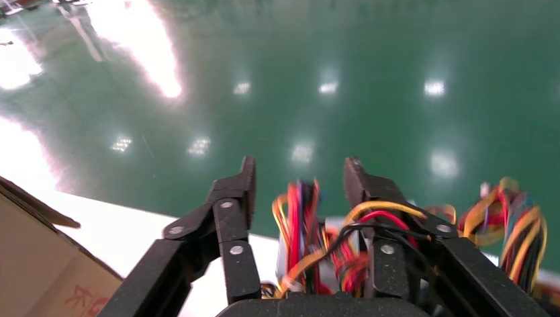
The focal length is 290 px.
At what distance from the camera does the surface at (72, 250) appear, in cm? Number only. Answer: 34.5
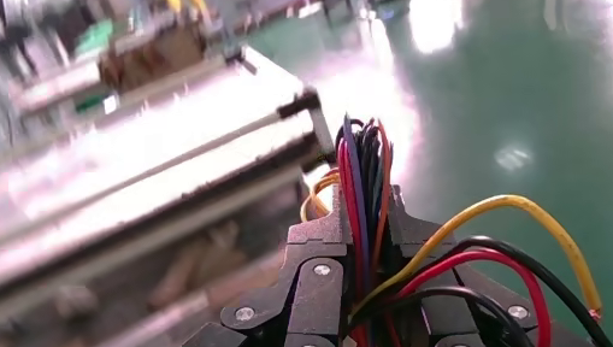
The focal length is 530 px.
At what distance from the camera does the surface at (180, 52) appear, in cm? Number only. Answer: 224.4
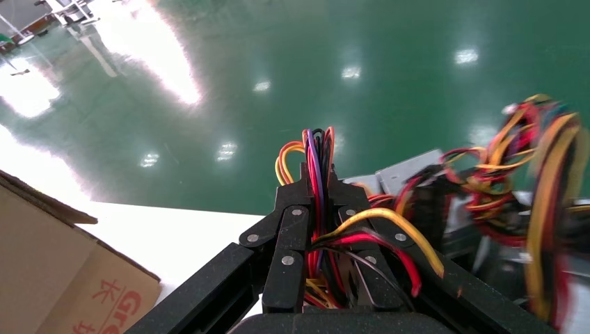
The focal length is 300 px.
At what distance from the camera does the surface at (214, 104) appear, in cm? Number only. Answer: 215.7
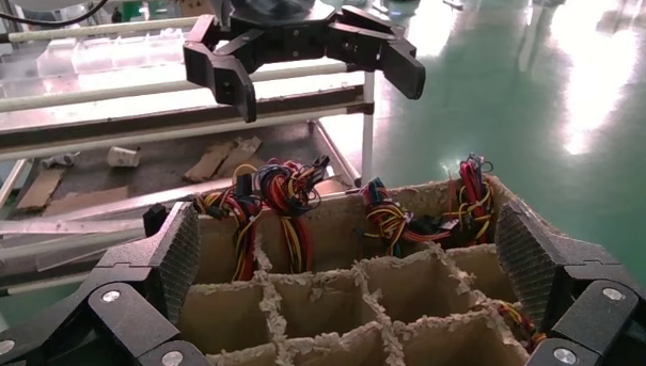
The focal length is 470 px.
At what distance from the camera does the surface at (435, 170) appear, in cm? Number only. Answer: 229.3
